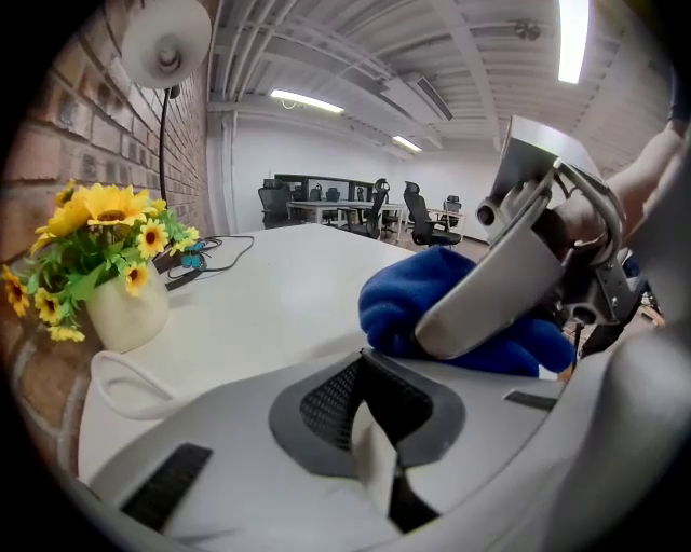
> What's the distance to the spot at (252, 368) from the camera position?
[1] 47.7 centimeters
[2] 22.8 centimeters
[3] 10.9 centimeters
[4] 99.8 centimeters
3
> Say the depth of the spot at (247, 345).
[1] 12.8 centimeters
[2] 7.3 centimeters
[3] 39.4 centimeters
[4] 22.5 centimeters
1
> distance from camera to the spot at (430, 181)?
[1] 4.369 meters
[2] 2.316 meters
1
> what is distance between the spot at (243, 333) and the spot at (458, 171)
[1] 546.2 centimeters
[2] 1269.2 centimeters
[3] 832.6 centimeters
1
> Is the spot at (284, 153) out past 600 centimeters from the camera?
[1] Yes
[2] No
2
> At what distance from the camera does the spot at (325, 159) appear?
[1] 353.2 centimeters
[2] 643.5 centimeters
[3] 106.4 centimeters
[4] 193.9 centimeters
1
